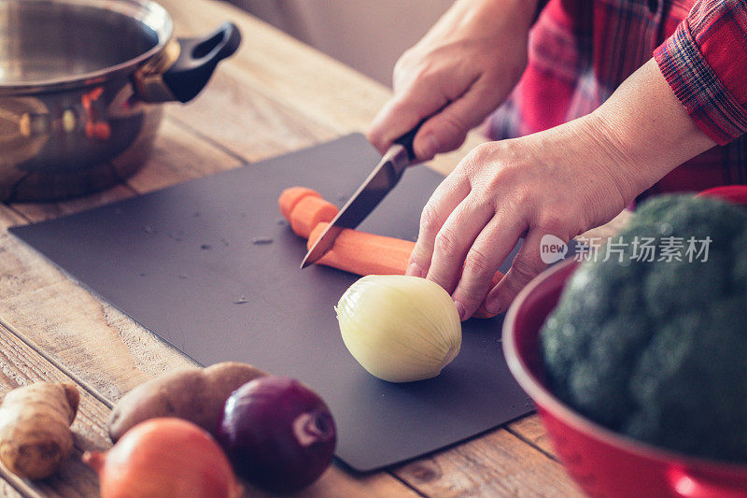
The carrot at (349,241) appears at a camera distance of 79.3 cm.
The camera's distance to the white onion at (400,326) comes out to 65.4 cm.
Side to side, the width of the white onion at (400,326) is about 7.1 cm.
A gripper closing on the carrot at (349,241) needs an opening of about 2.8 cm.
